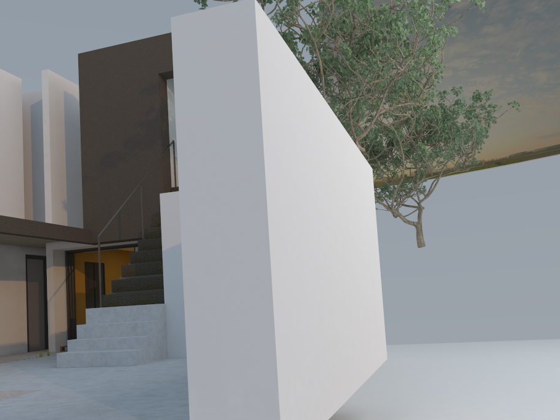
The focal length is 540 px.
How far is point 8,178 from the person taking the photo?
1121cm

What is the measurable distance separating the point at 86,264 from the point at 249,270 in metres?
10.1

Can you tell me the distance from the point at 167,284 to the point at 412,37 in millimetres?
16869

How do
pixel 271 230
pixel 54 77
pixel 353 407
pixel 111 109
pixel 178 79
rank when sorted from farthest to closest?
pixel 54 77
pixel 111 109
pixel 353 407
pixel 178 79
pixel 271 230

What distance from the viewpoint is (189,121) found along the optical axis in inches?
115

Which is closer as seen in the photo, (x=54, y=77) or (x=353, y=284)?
(x=353, y=284)

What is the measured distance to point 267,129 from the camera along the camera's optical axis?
2865mm

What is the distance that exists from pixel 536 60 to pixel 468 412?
15427 mm

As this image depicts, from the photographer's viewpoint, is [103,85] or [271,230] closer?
[271,230]

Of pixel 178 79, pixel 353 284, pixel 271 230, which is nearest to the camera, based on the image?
pixel 271 230

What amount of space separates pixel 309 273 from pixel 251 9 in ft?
5.07

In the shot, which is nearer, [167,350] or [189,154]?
[189,154]

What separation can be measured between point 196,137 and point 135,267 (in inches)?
229

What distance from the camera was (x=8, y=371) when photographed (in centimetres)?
674

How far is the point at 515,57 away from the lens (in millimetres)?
18682

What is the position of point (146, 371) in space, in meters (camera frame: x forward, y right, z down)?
(5.85, -1.46, 1.76)

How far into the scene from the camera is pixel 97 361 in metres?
6.64

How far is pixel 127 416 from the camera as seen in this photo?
11.1 feet

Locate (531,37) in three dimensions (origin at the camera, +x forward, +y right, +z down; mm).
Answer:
(18380, 8317, -5659)

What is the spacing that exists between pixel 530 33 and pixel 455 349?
11531 mm

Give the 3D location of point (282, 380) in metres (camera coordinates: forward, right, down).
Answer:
(2.65, 0.01, 0.85)

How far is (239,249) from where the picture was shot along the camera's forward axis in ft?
8.99

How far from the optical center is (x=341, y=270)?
14.3 ft
